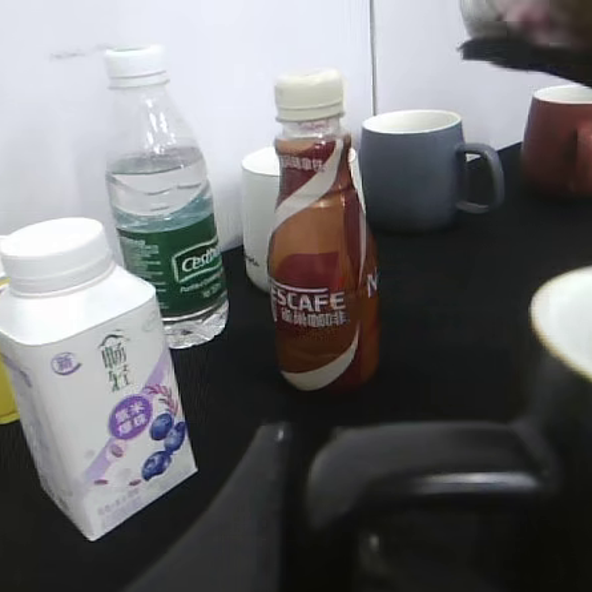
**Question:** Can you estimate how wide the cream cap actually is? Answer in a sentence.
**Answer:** A grasp on the cream cap requires a jaw opening of about 2.0 centimeters.

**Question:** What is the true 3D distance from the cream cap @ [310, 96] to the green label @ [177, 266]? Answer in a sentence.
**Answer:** The real-world distance between the cream cap and the green label is approximately 13.4 centimeters.

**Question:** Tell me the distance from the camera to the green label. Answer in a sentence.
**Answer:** Measured from the camera, the green label is 37.4 centimeters away.

